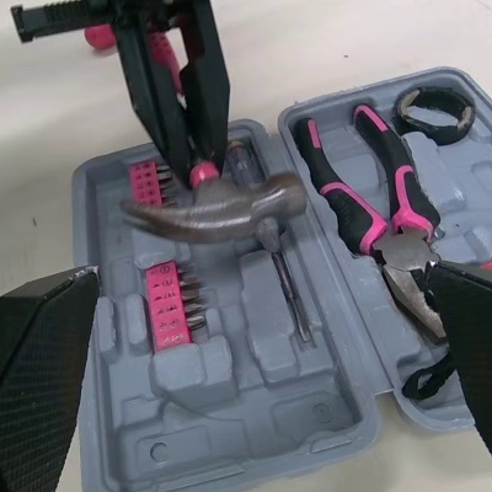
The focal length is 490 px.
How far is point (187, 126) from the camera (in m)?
0.203
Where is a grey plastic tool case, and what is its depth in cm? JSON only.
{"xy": [234, 410], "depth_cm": 19.7}
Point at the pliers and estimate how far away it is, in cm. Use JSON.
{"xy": [404, 253], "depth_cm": 22.4}
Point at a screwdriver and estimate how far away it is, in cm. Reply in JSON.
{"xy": [245, 170], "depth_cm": 27.2}
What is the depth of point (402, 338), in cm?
20.2
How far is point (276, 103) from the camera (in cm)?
32.5
